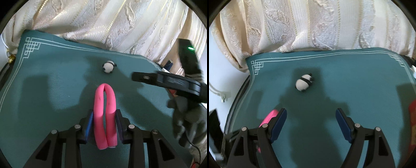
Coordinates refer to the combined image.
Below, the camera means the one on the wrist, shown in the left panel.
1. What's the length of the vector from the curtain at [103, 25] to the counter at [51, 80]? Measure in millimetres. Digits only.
282
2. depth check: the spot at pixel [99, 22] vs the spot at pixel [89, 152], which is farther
spot at pixel [99, 22]
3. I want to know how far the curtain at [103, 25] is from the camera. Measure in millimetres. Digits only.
246
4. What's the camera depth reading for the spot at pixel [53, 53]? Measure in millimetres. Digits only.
221
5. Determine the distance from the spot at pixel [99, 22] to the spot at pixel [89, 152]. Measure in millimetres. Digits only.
399
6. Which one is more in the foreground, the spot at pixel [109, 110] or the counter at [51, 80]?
spot at pixel [109, 110]
